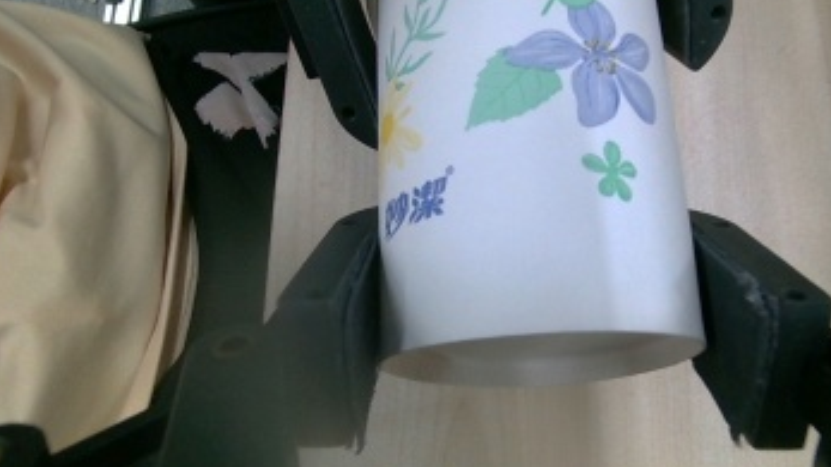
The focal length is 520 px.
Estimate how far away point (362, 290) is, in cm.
6.8
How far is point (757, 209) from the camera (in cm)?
16.2
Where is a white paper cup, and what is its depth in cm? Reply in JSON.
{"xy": [542, 293], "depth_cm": 6.0}
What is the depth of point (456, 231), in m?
0.064
